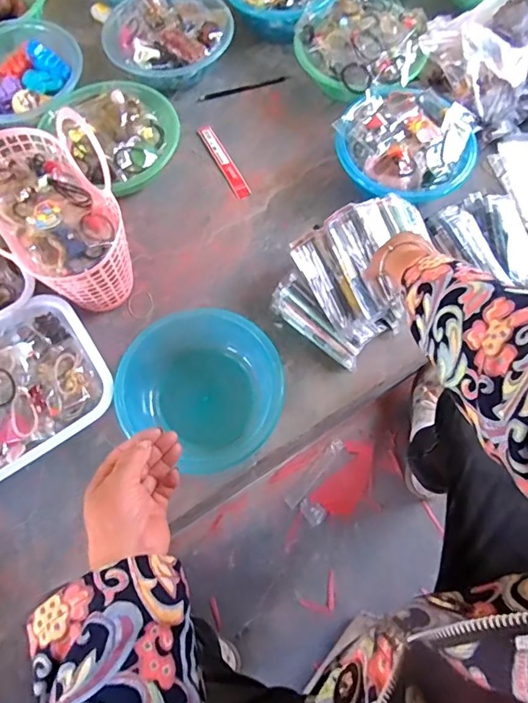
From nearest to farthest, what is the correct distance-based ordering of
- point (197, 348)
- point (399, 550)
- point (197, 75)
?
point (197, 348) < point (399, 550) < point (197, 75)

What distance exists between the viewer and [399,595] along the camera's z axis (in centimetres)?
76.6

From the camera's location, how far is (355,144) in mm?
774

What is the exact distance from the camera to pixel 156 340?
656 millimetres

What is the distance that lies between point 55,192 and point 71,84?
34.9 centimetres

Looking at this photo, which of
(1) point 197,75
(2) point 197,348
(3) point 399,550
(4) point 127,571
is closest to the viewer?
(4) point 127,571

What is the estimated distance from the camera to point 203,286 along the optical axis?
770mm

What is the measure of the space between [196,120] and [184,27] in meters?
0.173

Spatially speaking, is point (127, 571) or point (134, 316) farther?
point (134, 316)

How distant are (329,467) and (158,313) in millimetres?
415

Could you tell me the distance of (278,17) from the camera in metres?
0.906

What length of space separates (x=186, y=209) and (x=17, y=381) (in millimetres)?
393

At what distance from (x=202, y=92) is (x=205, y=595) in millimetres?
921

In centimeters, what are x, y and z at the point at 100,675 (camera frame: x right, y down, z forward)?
(-10.3, 20.5, 29.6)

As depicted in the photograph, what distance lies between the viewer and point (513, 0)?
83.1 cm

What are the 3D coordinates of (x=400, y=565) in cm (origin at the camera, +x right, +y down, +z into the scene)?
(23.1, 36.0, 78.7)

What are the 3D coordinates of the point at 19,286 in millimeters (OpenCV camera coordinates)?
(-368, -98, 702)

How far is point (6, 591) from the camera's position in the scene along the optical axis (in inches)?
24.38

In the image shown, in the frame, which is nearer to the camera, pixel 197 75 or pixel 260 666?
pixel 260 666

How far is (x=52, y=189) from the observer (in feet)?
2.196

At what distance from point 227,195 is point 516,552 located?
2.230ft

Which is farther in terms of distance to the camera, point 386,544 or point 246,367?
point 386,544

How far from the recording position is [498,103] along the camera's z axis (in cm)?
82.1
